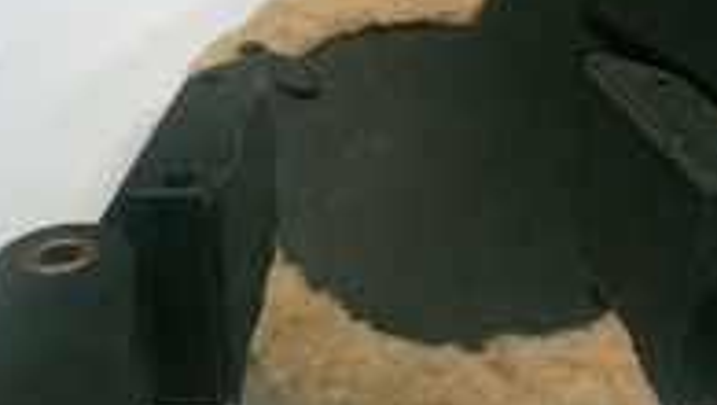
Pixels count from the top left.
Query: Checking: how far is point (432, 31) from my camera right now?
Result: About 8.0 inches from the camera.
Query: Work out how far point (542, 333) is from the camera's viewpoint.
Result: 6.2 inches, roughly.
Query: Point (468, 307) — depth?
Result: Close to 6.3 inches.
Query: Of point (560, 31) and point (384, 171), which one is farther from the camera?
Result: Point (560, 31) is further away.
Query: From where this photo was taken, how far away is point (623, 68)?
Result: Point (623, 68) sits about 4.1 inches away.
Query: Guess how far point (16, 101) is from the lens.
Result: 8.1 inches or so.
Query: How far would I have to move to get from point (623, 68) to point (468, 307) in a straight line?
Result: That's roughly 2.7 inches.
